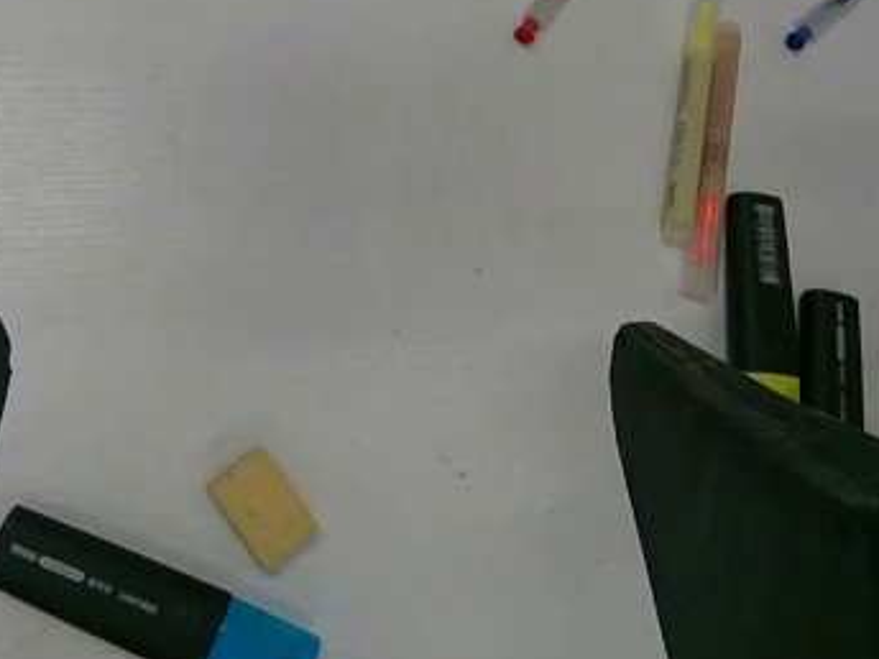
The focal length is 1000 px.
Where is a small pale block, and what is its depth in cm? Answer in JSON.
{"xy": [256, 499], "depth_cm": 31.5}
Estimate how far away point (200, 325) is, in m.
0.34
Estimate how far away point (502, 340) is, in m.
0.36
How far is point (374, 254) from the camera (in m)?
0.36
